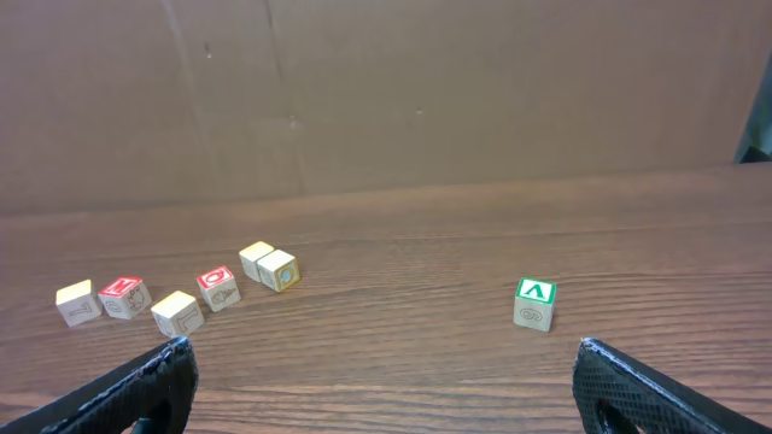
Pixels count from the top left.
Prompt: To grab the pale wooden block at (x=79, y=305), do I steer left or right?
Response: Going by the photo, left.

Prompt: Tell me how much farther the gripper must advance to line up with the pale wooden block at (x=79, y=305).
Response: I'd say 24.6 cm.

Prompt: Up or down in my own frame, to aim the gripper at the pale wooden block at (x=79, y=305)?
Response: Move down.

